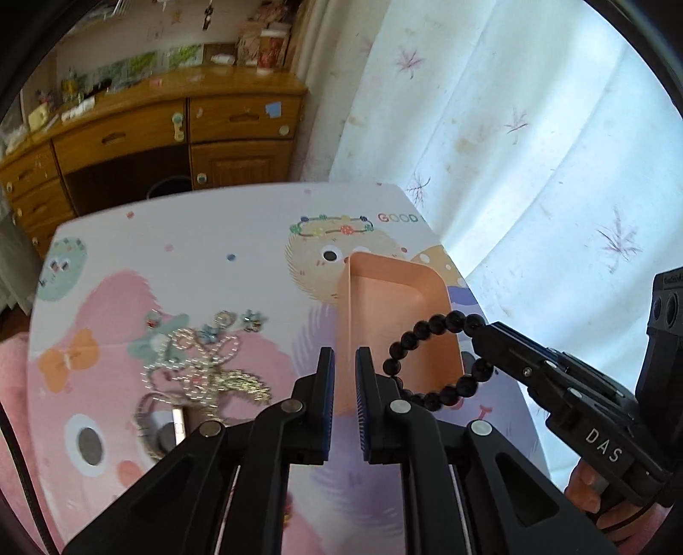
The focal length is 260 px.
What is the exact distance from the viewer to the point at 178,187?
94.7cm

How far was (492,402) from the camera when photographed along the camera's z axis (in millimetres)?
288

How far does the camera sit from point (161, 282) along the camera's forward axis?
0.859 feet

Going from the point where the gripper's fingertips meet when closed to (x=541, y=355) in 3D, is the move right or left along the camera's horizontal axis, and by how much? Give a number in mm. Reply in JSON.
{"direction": "right", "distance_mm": 102}

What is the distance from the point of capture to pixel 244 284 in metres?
0.29

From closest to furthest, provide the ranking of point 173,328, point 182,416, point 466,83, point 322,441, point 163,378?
1. point 322,441
2. point 182,416
3. point 163,378
4. point 173,328
5. point 466,83

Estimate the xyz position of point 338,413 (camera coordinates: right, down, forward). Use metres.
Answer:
(-0.001, 0.121, 0.236)

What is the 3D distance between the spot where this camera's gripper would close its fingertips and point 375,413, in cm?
5.5

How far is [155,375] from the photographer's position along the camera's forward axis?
20.7 centimetres

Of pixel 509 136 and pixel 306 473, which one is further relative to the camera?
pixel 509 136

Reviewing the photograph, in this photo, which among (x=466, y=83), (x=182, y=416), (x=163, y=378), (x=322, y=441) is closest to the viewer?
(x=322, y=441)

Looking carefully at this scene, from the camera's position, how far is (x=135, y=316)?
23.0 centimetres

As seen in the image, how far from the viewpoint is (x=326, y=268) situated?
336mm

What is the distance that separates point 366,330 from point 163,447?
25.5 cm

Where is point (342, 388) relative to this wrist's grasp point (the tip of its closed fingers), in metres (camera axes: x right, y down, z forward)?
(0.002, 0.055, 0.095)

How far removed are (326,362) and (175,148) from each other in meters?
0.83

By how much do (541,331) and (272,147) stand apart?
844mm

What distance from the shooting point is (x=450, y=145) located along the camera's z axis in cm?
34.1

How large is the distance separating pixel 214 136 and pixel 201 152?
6.7 centimetres

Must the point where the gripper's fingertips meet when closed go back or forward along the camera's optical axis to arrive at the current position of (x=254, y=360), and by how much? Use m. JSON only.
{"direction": "forward", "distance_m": 0.118}

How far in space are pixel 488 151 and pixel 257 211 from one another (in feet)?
1.16

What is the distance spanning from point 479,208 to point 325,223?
243 mm

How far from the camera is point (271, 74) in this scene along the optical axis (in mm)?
652

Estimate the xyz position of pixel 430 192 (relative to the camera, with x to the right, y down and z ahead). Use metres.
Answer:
(0.162, -0.172, 0.427)

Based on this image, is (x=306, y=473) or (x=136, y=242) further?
(x=136, y=242)

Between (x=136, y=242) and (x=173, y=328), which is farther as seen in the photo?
(x=136, y=242)

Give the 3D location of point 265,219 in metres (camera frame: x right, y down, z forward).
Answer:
(-0.107, -0.100, 0.356)
